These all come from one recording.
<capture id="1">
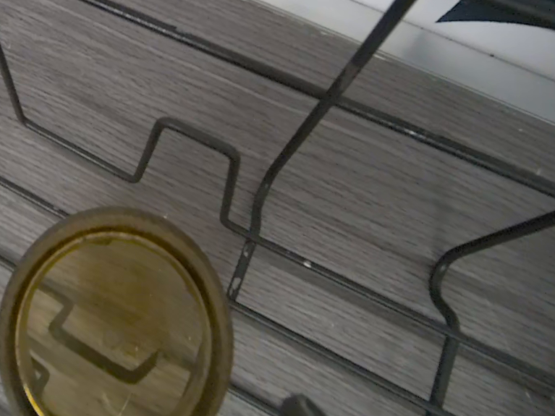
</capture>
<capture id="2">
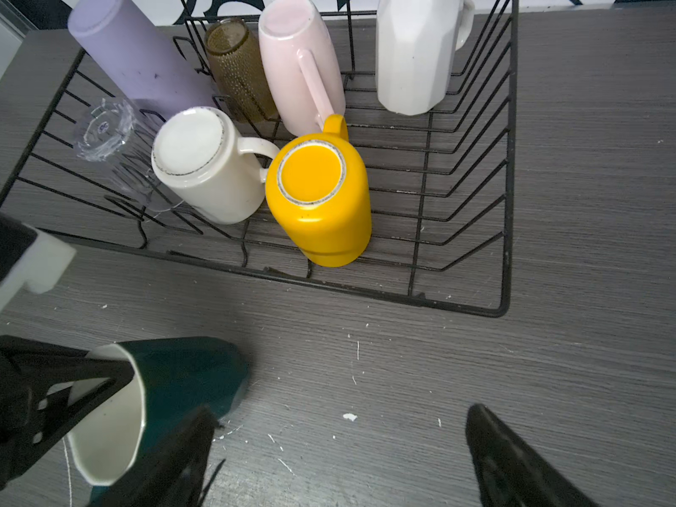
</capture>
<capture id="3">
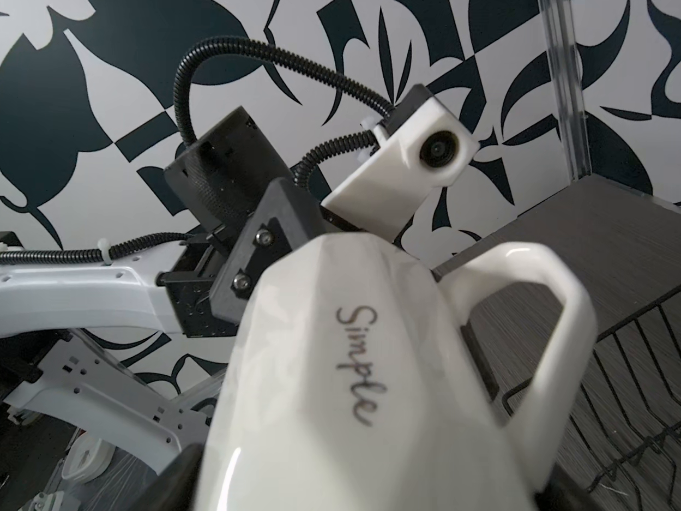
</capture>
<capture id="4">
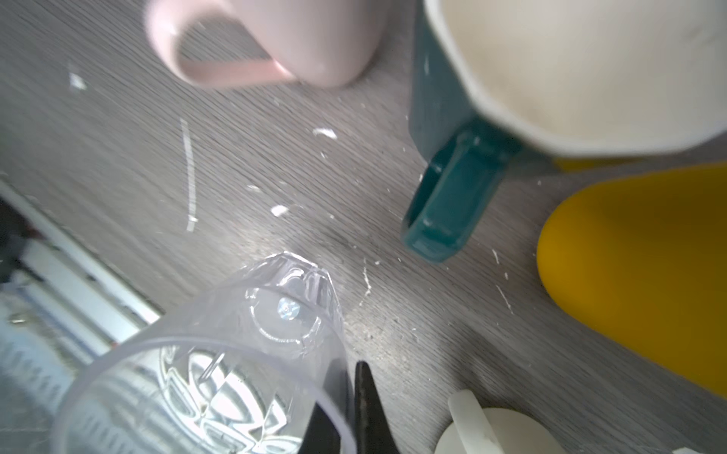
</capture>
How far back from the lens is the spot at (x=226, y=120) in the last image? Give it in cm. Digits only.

18.7

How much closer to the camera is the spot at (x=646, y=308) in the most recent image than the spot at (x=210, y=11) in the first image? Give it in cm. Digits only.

14.5

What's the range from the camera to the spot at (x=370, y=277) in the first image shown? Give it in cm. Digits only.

23.5

